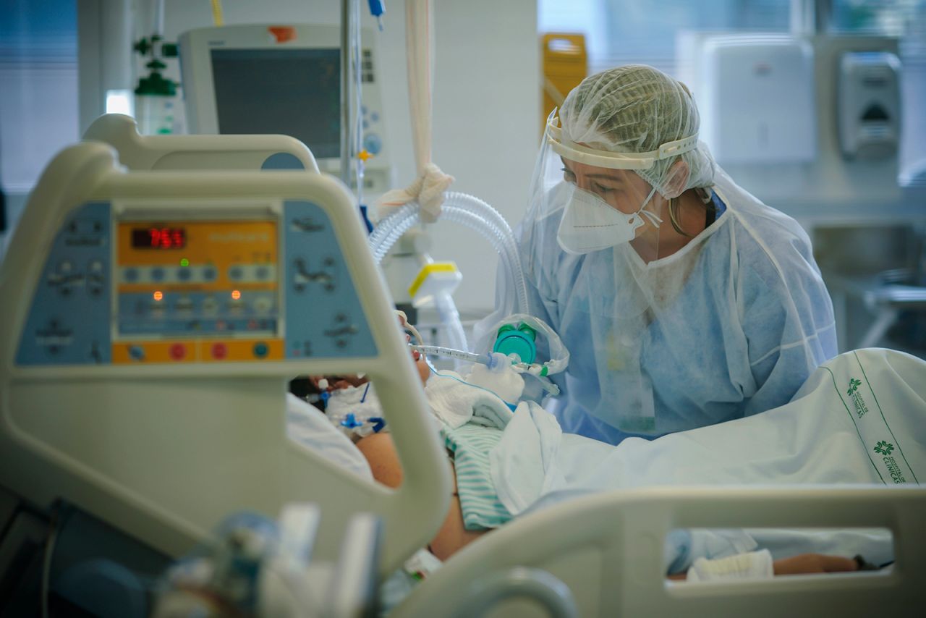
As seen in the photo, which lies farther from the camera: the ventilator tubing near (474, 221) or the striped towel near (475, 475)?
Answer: the ventilator tubing
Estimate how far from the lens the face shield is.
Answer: 6.5 feet
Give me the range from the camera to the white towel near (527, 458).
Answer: 5.6 feet
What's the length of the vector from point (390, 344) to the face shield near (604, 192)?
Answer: 2.3 feet
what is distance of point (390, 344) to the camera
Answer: 4.5 feet
